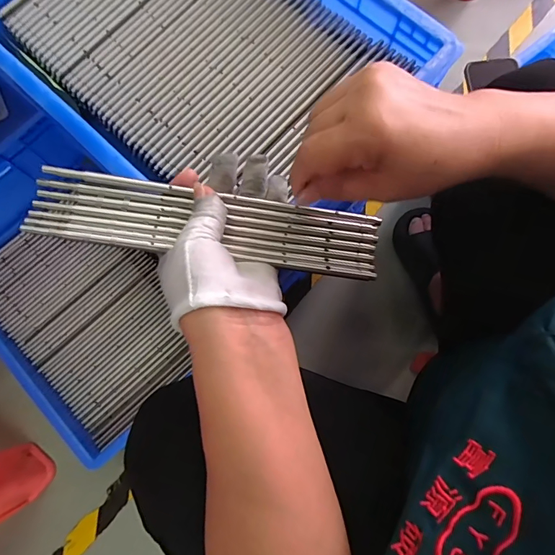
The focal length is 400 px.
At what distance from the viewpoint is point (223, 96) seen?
0.41 metres

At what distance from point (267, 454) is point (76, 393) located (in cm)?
52.9

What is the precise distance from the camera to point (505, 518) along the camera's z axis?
0.17m

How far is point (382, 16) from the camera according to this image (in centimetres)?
39.3

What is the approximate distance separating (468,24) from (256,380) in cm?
97.5

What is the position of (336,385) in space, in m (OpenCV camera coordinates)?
(0.059, 0.110, 0.406)

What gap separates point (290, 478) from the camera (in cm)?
23.0

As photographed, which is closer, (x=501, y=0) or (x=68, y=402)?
(x=68, y=402)

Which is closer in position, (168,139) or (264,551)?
(264,551)

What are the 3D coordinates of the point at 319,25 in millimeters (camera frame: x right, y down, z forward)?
(45, -267, 425)

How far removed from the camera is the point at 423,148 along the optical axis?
22.8cm

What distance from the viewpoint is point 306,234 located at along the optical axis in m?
0.31

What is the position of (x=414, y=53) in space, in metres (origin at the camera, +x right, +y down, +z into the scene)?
(0.137, -0.224, 0.401)

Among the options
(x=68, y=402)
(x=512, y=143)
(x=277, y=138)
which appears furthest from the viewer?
(x=68, y=402)

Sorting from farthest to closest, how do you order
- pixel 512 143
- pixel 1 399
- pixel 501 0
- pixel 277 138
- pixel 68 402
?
pixel 501 0
pixel 1 399
pixel 68 402
pixel 277 138
pixel 512 143

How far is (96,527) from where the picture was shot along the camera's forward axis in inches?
26.37

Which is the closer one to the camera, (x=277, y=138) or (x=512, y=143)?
(x=512, y=143)

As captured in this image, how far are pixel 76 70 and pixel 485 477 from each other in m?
0.50

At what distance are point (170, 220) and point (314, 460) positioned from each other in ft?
0.64

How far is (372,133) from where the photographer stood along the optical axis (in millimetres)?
222

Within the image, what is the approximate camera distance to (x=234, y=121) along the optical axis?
16.10 inches

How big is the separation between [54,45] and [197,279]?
35.3 centimetres

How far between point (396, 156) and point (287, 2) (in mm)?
305
